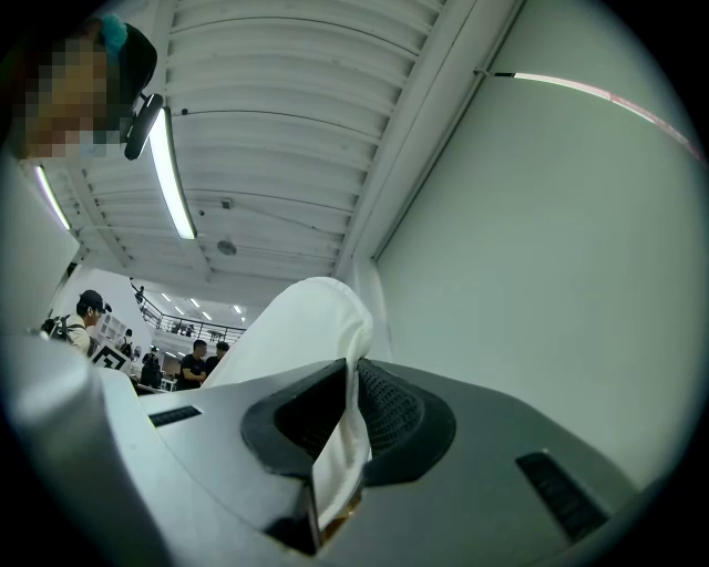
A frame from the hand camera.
closest to lens, point (264, 198) or point (440, 344)	point (440, 344)
Distance (point (440, 344), point (245, 158)) (meters)	1.814
farther from lens, point (245, 158) or point (242, 184)	point (242, 184)
